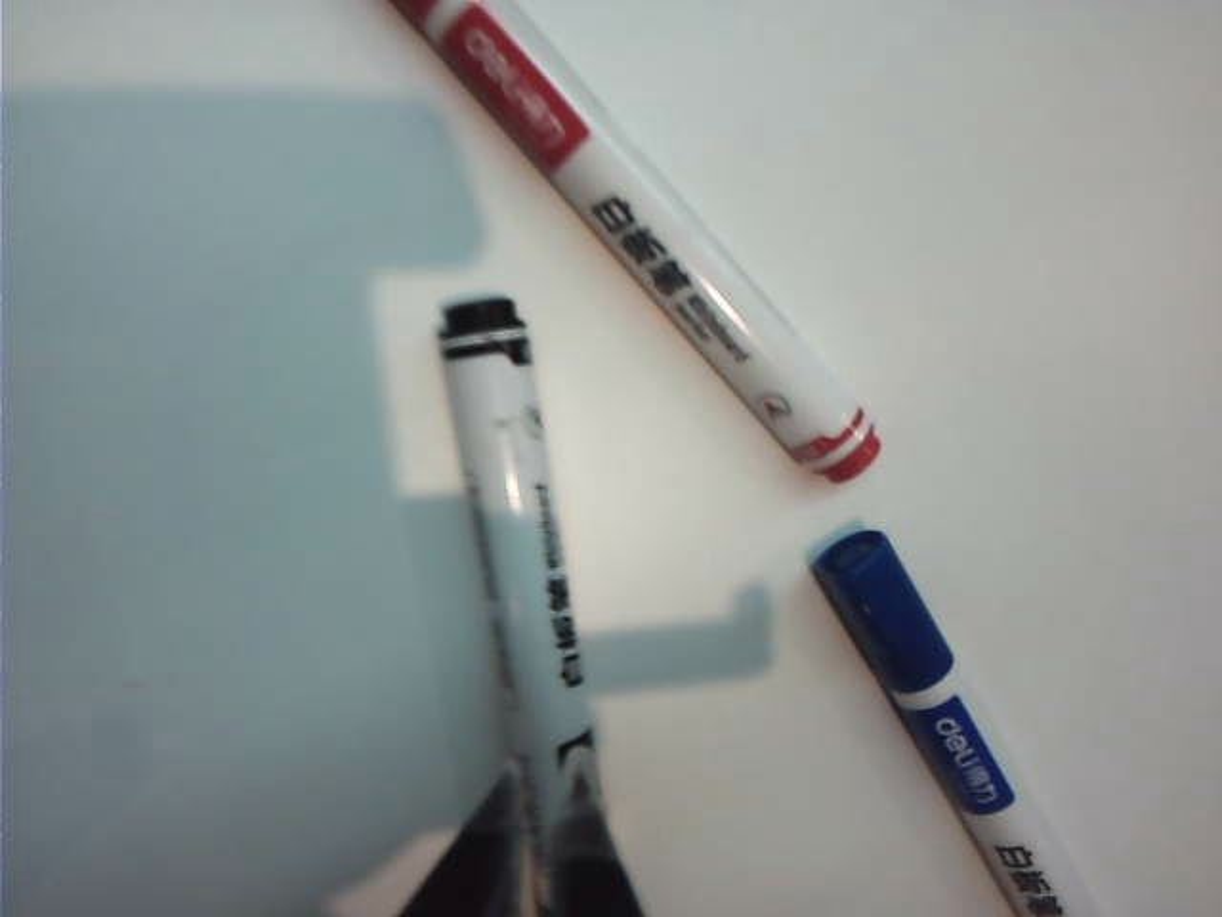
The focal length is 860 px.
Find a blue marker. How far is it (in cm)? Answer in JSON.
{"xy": [860, 572], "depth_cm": 16.8}
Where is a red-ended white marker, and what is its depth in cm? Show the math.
Pixel: (489, 42)
Opposite edges: (611, 249), (674, 194)
Size in pixels = sqrt((674 - 611)^2 + (249 - 194)^2) = 84 px
Real size ≈ 1.5 cm
Depth = focal length * real size / size in pixels = 860 * 1.5 / 84 = 15.4 cm
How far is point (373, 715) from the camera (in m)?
0.160
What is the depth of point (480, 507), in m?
0.153
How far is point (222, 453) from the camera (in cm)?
15.0
